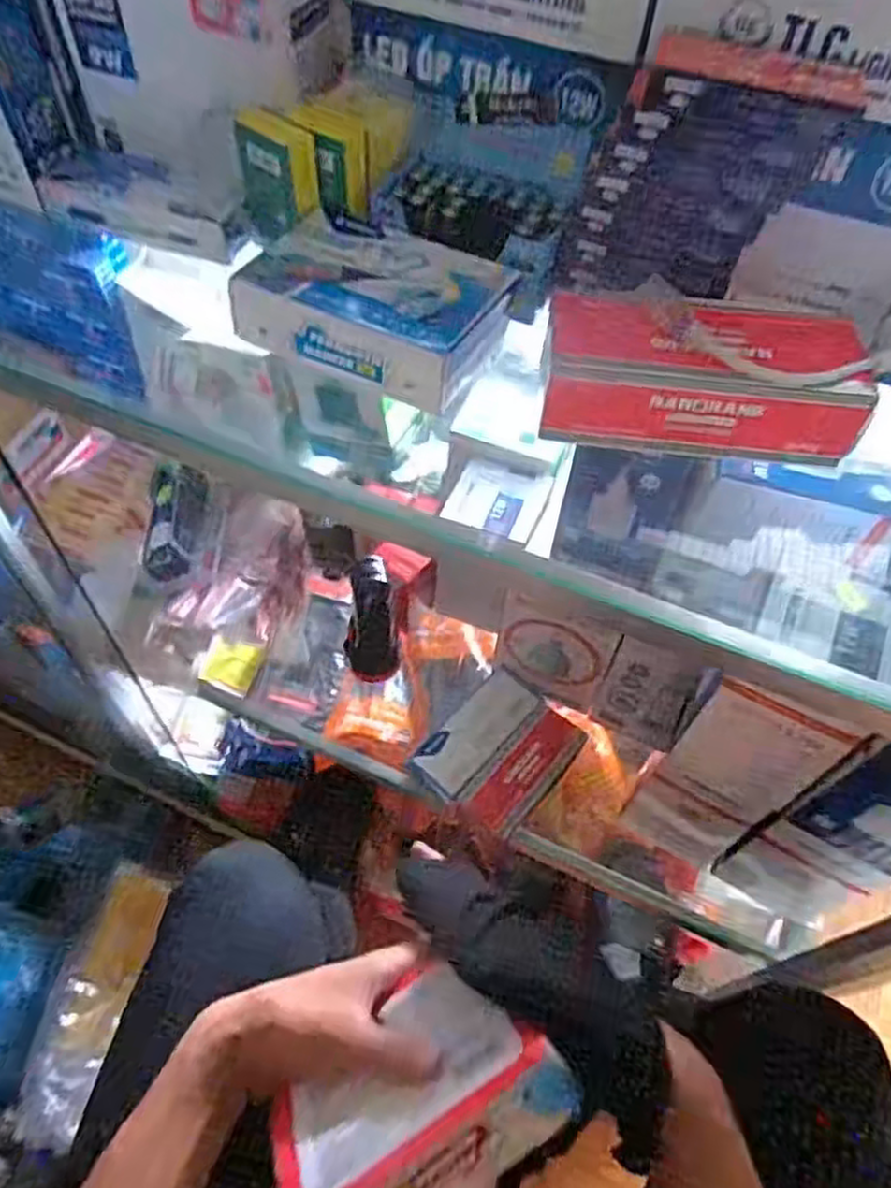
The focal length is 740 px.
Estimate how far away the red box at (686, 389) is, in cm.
40.7
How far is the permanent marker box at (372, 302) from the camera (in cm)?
44.8
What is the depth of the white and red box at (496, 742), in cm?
66.8
